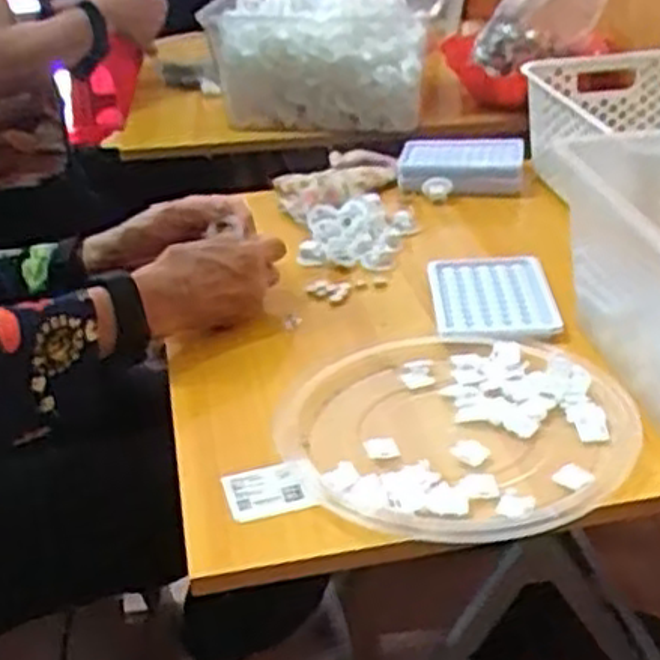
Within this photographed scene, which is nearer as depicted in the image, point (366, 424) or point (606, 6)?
point (366, 424)

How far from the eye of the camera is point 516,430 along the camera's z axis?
64.9 centimetres

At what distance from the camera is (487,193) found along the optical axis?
1.06 meters

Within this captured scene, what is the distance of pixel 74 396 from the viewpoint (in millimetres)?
697

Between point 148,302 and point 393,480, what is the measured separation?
25.4 cm

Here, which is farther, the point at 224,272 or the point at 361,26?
the point at 361,26

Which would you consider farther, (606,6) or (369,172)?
(606,6)

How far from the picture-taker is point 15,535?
0.73m

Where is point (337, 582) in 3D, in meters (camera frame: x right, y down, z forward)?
(0.009, 0.299, 1.122)

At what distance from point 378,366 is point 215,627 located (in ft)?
0.91

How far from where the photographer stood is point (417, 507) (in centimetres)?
57.8

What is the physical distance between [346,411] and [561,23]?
887 mm

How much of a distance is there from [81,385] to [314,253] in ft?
0.96

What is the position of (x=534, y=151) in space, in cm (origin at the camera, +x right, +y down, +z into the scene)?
(23.5, -20.4, 112.5)

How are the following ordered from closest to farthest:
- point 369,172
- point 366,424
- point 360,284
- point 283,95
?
1. point 366,424
2. point 360,284
3. point 369,172
4. point 283,95

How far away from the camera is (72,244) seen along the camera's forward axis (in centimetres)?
89.8

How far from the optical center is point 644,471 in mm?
595

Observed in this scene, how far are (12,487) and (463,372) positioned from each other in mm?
348

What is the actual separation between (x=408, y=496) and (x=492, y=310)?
36.5 centimetres

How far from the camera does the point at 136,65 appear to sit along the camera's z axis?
171.2 centimetres

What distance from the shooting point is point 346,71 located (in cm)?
127.1

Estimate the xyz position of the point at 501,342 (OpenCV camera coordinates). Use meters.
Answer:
(0.131, 0.009, 0.736)

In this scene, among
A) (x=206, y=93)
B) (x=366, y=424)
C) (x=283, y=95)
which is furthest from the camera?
(x=206, y=93)
